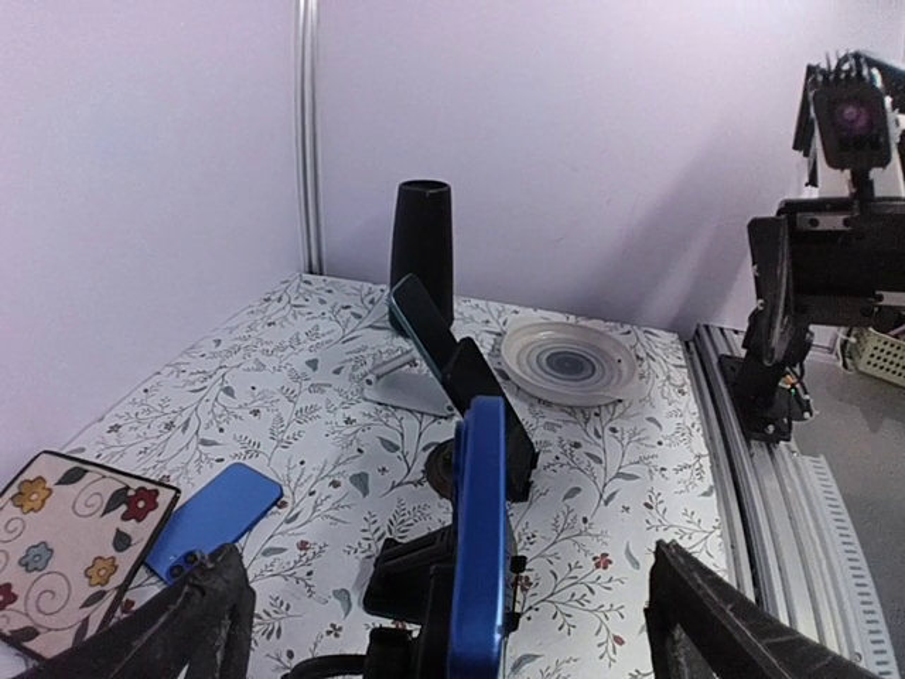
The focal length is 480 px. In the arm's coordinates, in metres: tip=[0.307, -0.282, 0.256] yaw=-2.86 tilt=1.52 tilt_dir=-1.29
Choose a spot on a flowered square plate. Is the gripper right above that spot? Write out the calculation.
Flowered square plate: pixel (82, 522)
Going straight down, the gripper lands at: (449, 576)
Error right in the picture ≈ -0.337 m
Error up in the picture ≈ 0.155 m
Picture right, in the arm's axes = (cos(yaw), sin(yaw)) = (cos(-2.86), sin(-2.86)) = (-0.961, -0.278)
Picture up, in the arm's axes = (-sin(yaw), cos(yaw)) = (0.278, -0.961)
Move = error right × picture right + error up × picture up = -0.337 × (-0.961, -0.278) + 0.155 × (0.278, -0.961) = (0.367, -0.055) m
Target = tip + move = (0.307, -0.282) + (0.367, -0.055) = (0.674, -0.337) m
Distance to move = √(0.367² + (-0.055)²) = 0.371 m
Lined up (within 0.02 m)? 0.371 ≥ 0.02, so no
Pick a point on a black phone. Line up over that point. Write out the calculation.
Black phone: pixel (467, 375)
Going straight down, the gripper lands at: (449, 576)
Error right in the picture ≈ 0.018 m
Error up in the picture ≈ 0.279 m
Picture right, in the arm's axes = (cos(yaw), sin(yaw)) = (cos(-2.86), sin(-2.86)) = (-0.961, -0.278)
Picture up, in the arm's axes = (-sin(yaw), cos(yaw)) = (0.278, -0.961)
Move = error right × picture right + error up × picture up = 0.018 × (-0.961, -0.278) + 0.279 × (0.278, -0.961) = (0.060, -0.273) m
Target = tip + move = (0.307, -0.282) + (0.060, -0.273) = (0.367, -0.555) m
Distance to move = √(0.060² + (-0.273)²) = 0.280 m
Lined up before moving (within 0.02 m)? 0.280 ≥ 0.02, so no
